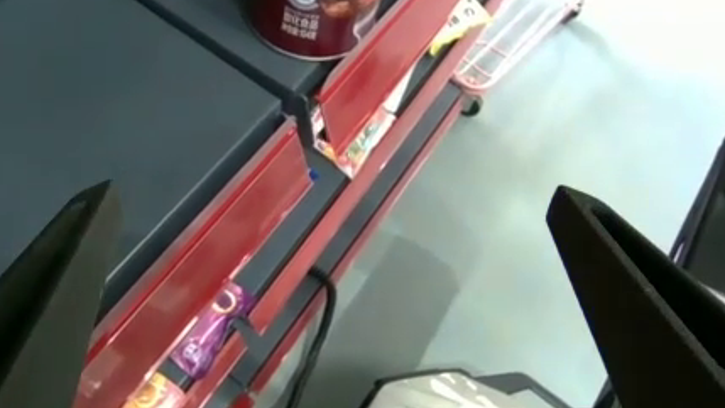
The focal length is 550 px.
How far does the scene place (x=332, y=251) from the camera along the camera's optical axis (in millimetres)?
1124

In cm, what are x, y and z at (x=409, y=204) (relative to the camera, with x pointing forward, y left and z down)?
(134.6, -10.7, 0.2)

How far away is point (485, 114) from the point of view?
5.040 ft

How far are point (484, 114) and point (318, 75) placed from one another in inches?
51.77

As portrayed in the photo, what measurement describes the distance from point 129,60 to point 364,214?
0.946 meters

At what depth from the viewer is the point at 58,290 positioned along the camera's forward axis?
0.278ft

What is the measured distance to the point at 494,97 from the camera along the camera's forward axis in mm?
1567

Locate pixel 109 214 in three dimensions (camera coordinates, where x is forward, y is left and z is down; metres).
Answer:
(0.112, 0.053, 0.002)

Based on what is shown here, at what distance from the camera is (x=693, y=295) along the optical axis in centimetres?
10.2

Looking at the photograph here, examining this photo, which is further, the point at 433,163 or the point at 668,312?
the point at 433,163

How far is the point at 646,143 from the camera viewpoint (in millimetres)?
1591

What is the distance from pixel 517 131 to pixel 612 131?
26.5 cm

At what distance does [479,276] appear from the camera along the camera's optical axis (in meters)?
1.315

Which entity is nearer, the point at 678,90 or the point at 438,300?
the point at 438,300

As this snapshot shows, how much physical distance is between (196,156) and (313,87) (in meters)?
0.070

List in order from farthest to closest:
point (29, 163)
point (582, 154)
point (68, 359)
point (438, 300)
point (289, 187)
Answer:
point (582, 154) > point (438, 300) > point (289, 187) > point (29, 163) > point (68, 359)

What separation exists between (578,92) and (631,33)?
0.306 metres

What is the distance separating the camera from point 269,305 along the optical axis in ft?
2.142

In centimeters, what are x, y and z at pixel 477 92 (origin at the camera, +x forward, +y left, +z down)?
(149.7, -28.9, -28.4)

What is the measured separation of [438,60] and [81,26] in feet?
2.239

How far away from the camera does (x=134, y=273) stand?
212 mm

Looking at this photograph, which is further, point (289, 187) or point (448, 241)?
point (448, 241)

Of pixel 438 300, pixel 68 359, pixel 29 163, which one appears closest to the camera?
pixel 68 359
